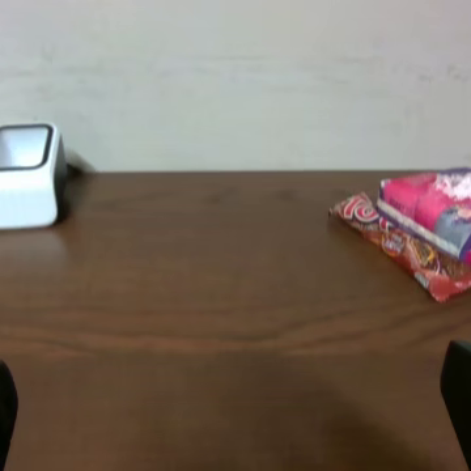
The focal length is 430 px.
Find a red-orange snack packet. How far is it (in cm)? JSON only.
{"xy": [445, 275], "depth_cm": 37.3}
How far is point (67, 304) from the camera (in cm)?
37.1
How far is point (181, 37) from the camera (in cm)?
52.3
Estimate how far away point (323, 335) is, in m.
0.336
